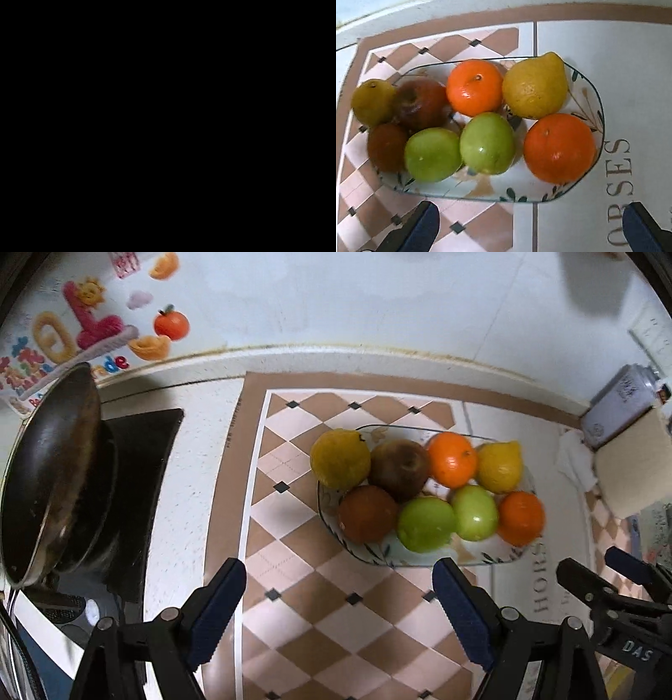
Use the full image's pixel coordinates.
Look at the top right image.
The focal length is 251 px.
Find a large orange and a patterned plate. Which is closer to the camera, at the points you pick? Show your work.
Large orange: at (559, 147), depth ≈ 20.3 cm
Patterned plate: at (588, 91), depth ≈ 25.2 cm
Comparison: 20.3 < 25.2
Closer: large orange
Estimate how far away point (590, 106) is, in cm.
24.9
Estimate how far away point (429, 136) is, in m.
0.223
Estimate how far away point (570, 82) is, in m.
0.264
